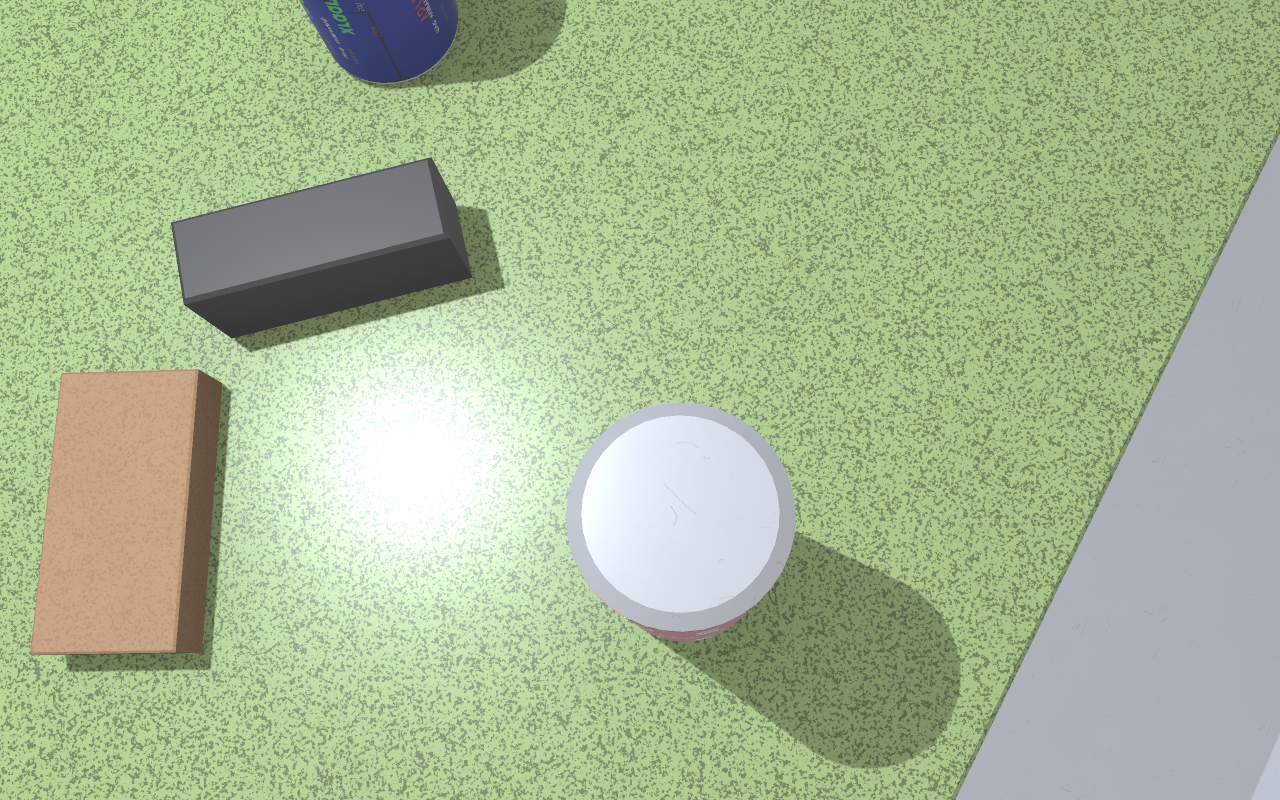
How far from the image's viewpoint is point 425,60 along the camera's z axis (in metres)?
0.416

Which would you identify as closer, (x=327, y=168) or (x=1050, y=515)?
(x=1050, y=515)

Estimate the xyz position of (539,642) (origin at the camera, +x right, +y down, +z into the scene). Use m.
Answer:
(-0.034, 0.083, 0.375)

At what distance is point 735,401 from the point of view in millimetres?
391

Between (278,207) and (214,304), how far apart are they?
40 mm

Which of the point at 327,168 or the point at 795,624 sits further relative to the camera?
the point at 327,168

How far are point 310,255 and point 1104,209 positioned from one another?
284 millimetres

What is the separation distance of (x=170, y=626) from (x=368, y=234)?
0.476ft

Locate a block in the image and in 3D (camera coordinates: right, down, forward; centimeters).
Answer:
(321, 249), at (-10.7, -5.0, 36.7)

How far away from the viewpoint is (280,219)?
0.370 meters

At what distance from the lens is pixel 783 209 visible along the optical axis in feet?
1.337

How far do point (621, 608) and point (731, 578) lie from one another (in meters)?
0.026

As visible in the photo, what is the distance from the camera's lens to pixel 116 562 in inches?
14.43

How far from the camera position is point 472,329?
40.2 centimetres

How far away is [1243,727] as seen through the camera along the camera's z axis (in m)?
0.950

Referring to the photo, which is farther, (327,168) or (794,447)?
(327,168)

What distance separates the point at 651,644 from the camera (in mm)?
373

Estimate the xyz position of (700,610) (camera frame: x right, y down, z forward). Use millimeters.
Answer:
(13, 47, 243)
